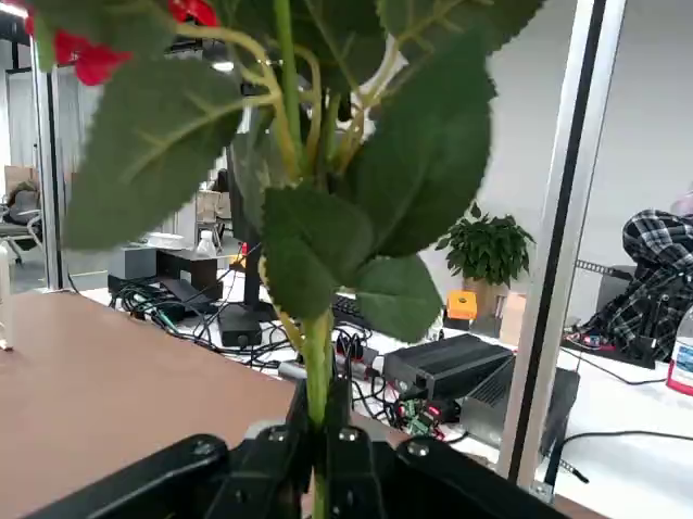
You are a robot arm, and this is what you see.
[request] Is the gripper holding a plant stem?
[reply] Yes
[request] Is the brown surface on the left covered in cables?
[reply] No, it looks clear.
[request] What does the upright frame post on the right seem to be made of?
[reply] It seems to be made of metal, probably aluminium.
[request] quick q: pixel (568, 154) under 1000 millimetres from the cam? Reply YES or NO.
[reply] YES.
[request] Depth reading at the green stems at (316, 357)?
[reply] 124 millimetres.
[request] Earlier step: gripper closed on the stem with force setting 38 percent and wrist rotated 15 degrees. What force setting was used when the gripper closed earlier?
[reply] 38 percent
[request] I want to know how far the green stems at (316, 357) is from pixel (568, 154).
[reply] 386 millimetres.
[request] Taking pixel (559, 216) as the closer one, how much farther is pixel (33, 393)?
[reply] 193 millimetres.
